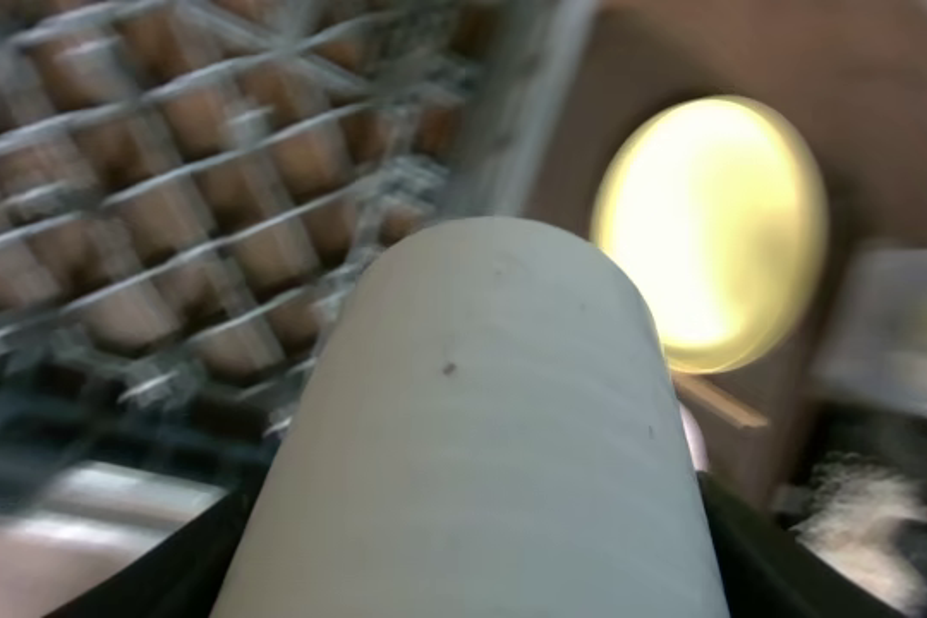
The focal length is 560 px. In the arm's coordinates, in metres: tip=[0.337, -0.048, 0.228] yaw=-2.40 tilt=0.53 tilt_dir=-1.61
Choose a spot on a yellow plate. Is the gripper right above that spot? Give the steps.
Yellow plate: pixel (711, 217)
Where the gripper would land: (307, 334)
Error right in the picture: about 0.282 m
Error up in the picture: about 0.075 m
Picture right, in the arm's axes = (cos(yaw), sin(yaw)) = (cos(-2.40), sin(-2.40)) = (-0.737, -0.675)
Picture up, in the arm's axes = (-sin(yaw), cos(yaw)) = (0.675, -0.737)
Move = error right * picture right + error up * picture up = 0.282 * (-0.737, -0.675) + 0.075 * (0.675, -0.737) = (-0.157, -0.246) m
Goal = tip + move = (0.337, -0.048) + (-0.157, -0.246) = (0.180, -0.294) m
Distance to move = sqrt((-0.157)^2 + (-0.246)^2) = 0.292 m
Lined up (within 0.02 m)? 0.292 >= 0.02, so no
